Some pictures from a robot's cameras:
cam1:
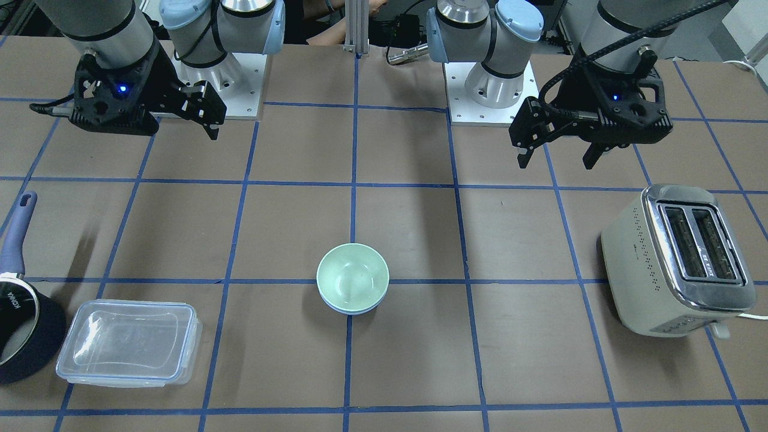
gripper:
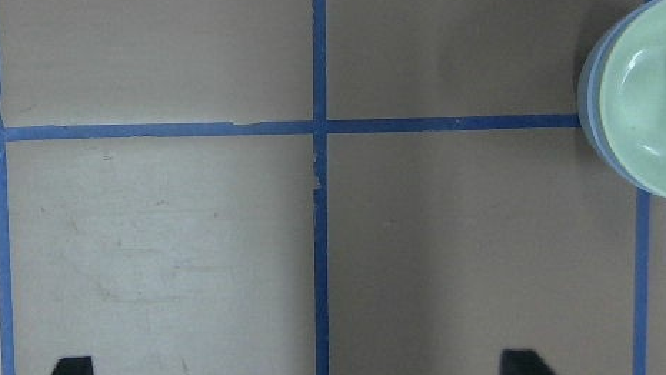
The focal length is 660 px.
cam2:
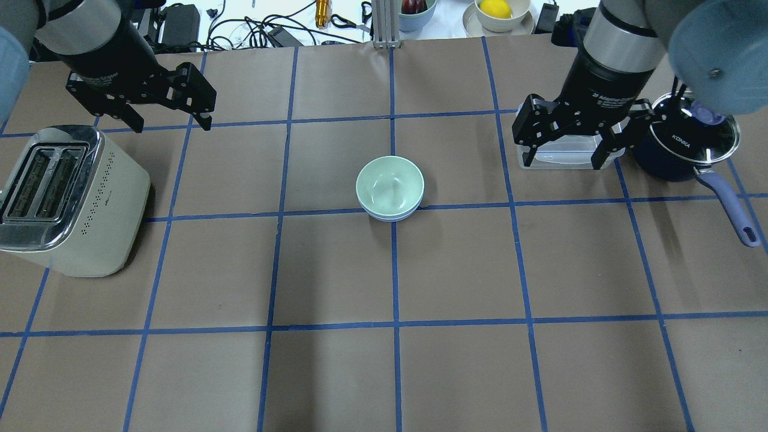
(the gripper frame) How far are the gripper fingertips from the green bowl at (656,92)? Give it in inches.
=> ~17.0 inches
